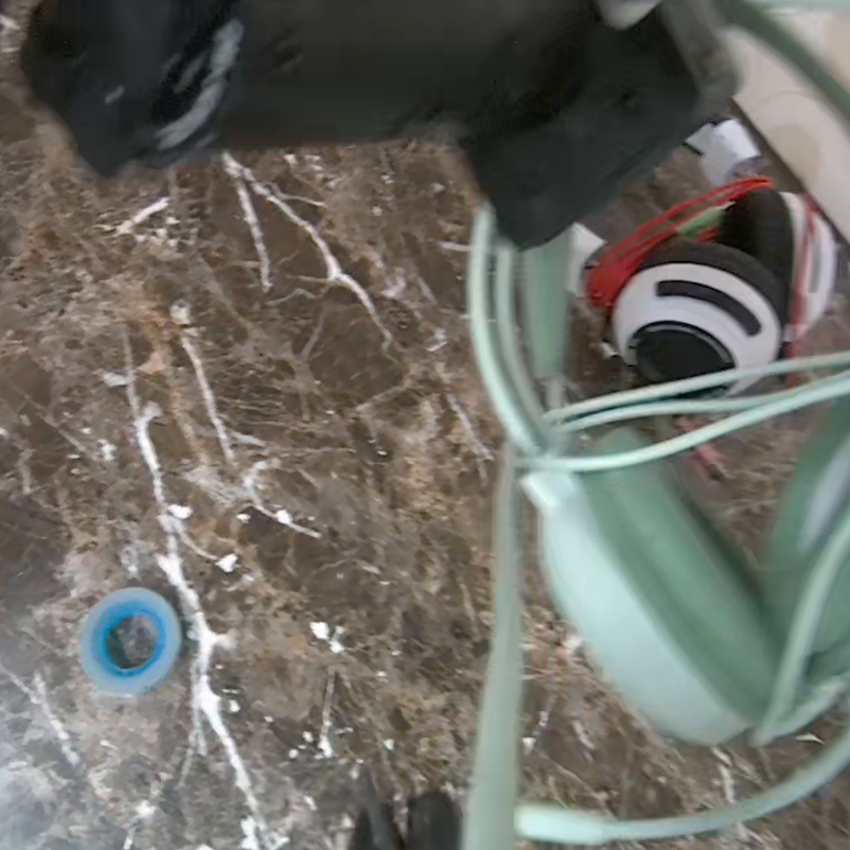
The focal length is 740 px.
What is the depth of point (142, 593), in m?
0.385
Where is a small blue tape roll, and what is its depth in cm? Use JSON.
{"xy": [132, 601], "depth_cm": 38.4}
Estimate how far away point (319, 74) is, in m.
0.123
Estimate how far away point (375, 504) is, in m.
0.444
